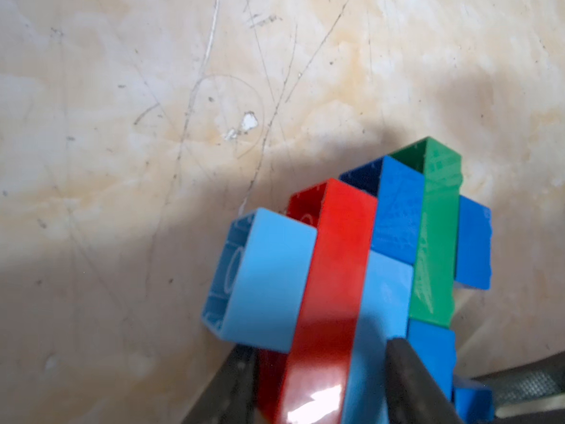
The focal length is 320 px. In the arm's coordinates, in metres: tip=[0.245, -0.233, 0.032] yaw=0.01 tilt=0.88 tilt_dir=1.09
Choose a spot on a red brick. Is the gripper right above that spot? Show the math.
Red brick: pixel (332, 268)
Going straight down, the gripper lands at: (319, 356)
Gap right in the image ≈ -0.001 m
Gap up in the image ≈ 0.023 m
Image right, in the arm's axes = (cos(yaw), sin(yaw)) = (cos(0.01), sin(0.01)) = (1.000, 0.010)
Image up, in the arm's axes = (-sin(yaw), cos(yaw)) = (-0.010, 1.000)
Move = gap right × image right + gap up × image up = -0.001 × (1.000, 0.010) + 0.023 × (-0.010, 1.000) = (-0.001, 0.023) m
Target = tip + move = (0.245, -0.233) + (-0.001, 0.023) = (0.244, -0.210) m
Length of the move = √((-0.001)² + 0.023²) = 0.023 m
Lined up (within 0.02 m)? 0.023 ≥ 0.02, so no
